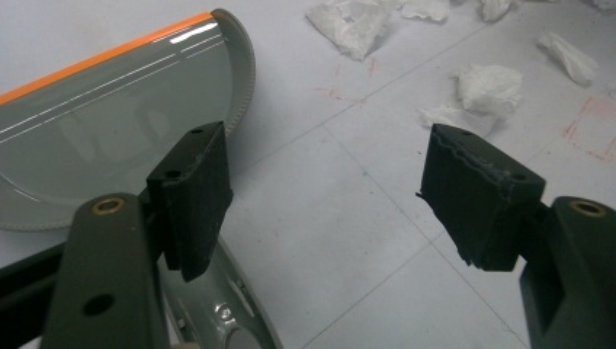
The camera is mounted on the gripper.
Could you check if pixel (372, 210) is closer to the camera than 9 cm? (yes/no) No.
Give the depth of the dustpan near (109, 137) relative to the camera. 19.4 cm.
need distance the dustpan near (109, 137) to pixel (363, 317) 18.0 cm.
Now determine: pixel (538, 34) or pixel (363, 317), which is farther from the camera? Pixel (538, 34).
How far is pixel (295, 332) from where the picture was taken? 14.2 cm.
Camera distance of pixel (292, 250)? 15.9 cm.
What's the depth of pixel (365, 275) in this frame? 15.3 cm.
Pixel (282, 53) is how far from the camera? 22.8 cm.
